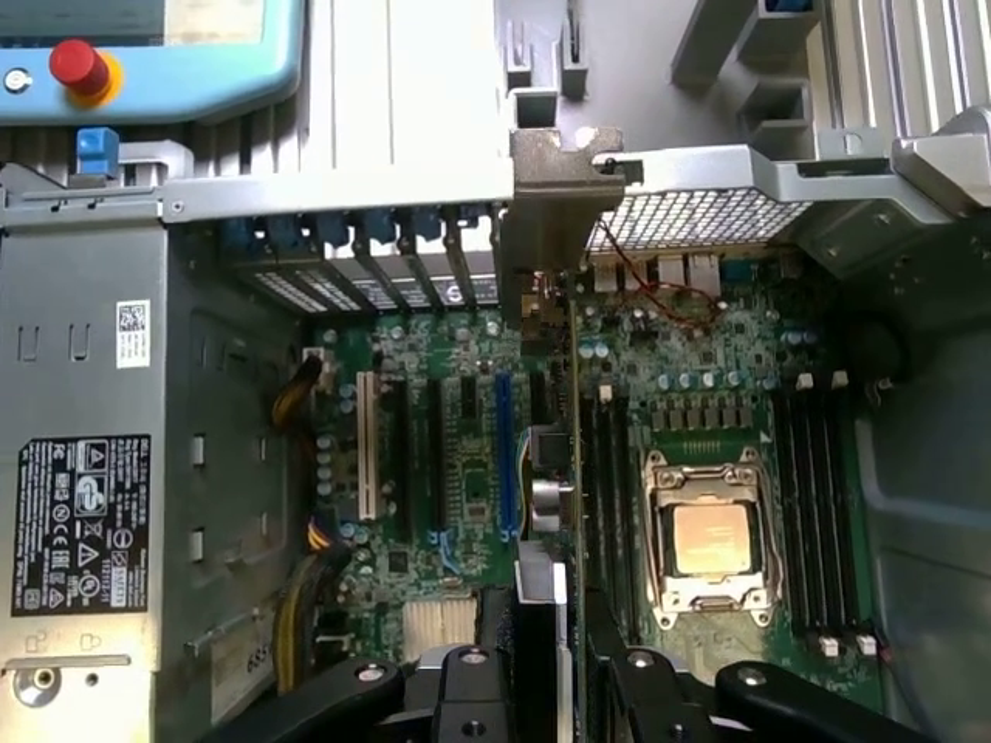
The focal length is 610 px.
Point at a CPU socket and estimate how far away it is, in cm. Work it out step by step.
Pixel: (709, 556)
Edge pixels: (709, 466), (714, 610)
Size in the image = √((714 - 709)² + (610 - 466)²) = 144 px
Actual size ≈ 8.2 cm
Distance from the camera = focal length · actual size / size in the image = 610 · 8.2 / 144 = 34.7 cm
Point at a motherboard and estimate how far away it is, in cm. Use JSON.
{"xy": [720, 468], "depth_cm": 35.6}
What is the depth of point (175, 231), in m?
0.24
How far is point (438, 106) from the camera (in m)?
0.41
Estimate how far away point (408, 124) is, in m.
0.41
